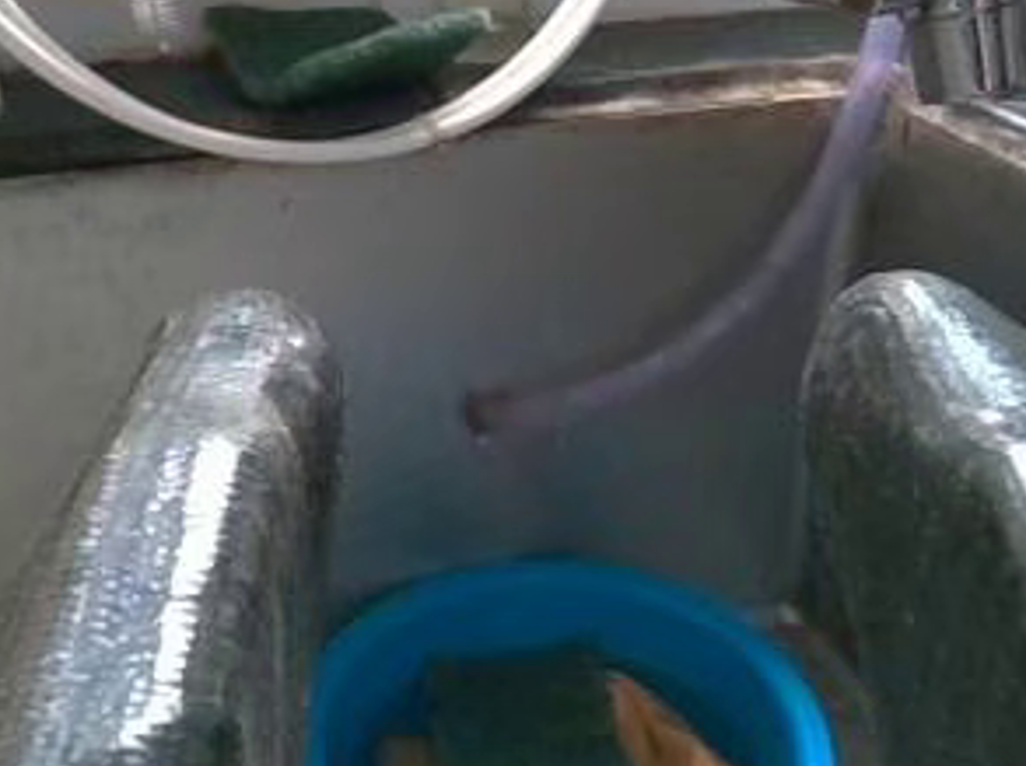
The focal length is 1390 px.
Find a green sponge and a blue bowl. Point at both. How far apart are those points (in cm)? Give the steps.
Green sponge: pixel (292, 57), depth ≈ 41.3 cm
Blue bowl: pixel (663, 634), depth ≈ 46.5 cm
Gap in the image plane ≈ 22.0 cm
Depth gap = 46.5 - 41.3 = 5.2 cm
Total distance = sqrt(gap in the image plane^2 + depth gap^2) = sqrt(22.0^2 + 5.2^2) = 22.6 cm
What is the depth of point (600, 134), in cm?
43.6
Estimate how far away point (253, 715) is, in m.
0.06
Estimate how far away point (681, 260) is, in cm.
46.5
